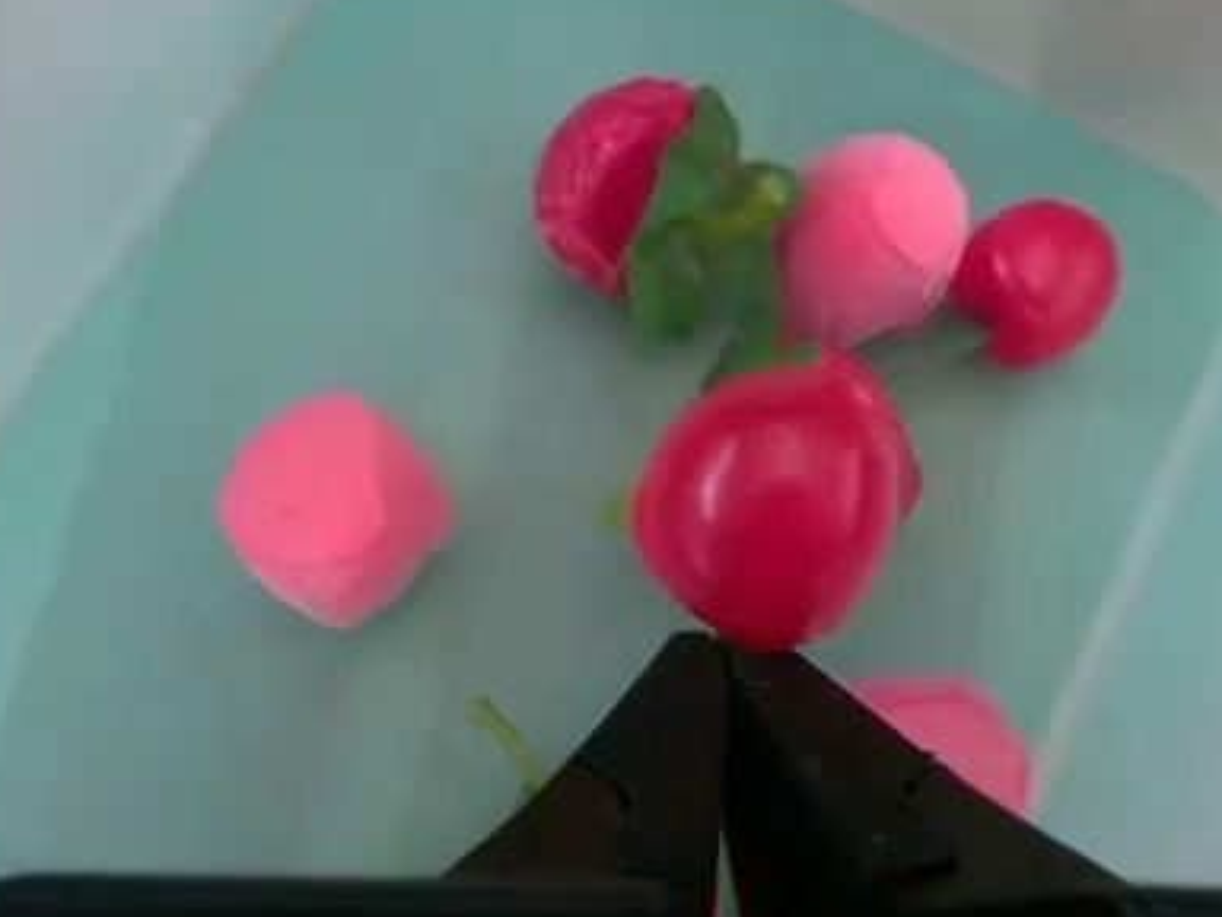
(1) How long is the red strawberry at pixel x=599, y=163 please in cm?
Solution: About 2.9 cm
